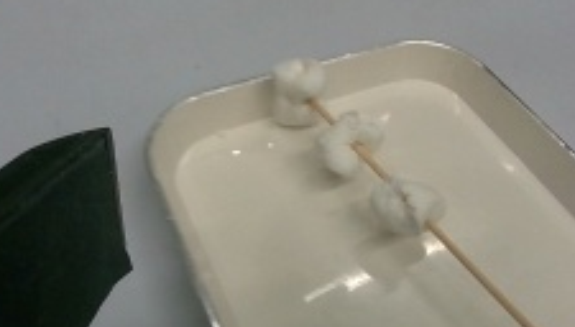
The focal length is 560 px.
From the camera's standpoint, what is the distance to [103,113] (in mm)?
235

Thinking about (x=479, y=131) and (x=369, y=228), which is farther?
(x=479, y=131)

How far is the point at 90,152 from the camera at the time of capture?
8.2 centimetres

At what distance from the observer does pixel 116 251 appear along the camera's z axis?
3.57 inches

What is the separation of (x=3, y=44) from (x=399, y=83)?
0.592 feet

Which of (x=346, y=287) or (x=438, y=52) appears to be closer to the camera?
(x=346, y=287)

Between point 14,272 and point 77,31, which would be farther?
point 77,31

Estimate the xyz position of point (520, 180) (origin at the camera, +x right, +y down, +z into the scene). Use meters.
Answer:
(0.096, 0.007, 0.221)

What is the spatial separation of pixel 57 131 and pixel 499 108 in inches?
7.18

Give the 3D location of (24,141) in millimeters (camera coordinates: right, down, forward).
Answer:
(-101, -9, 223)

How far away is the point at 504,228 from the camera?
20.6cm

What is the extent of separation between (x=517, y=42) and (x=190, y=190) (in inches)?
7.51

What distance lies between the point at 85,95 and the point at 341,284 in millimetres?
135

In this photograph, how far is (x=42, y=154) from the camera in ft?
0.267

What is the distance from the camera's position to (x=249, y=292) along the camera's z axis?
186 millimetres

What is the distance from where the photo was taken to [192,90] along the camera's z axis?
0.247 m

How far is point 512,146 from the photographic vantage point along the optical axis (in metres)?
0.229

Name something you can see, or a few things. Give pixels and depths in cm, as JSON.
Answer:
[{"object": "white rectangular tray", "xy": [208, 136], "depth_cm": 22.6}, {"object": "thin wooden skewer", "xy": [491, 289], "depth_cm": 17.9}]
